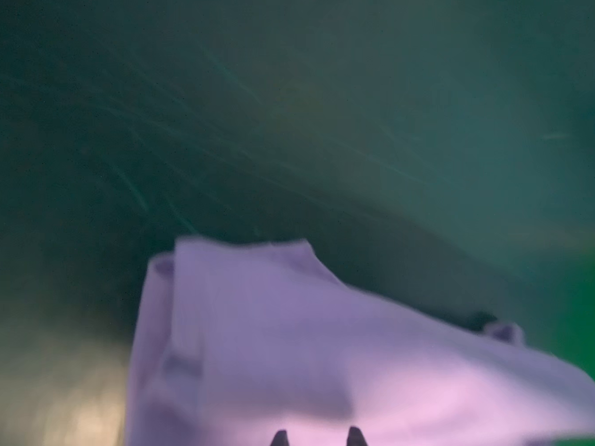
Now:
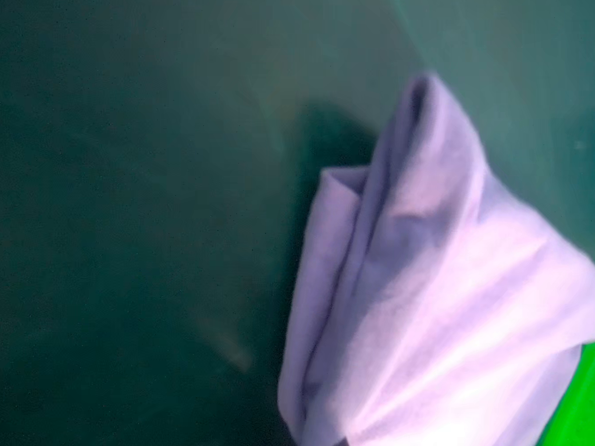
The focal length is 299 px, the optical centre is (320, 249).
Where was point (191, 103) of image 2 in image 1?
[78, 182]
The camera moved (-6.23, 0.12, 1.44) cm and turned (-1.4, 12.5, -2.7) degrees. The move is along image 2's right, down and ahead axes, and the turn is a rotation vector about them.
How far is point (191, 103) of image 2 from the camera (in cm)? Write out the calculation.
Match in image 1: (78, 182)
Lens distortion: small, but non-square pixels can throw off triangulation
Estimated depth ~ 5.4 cm
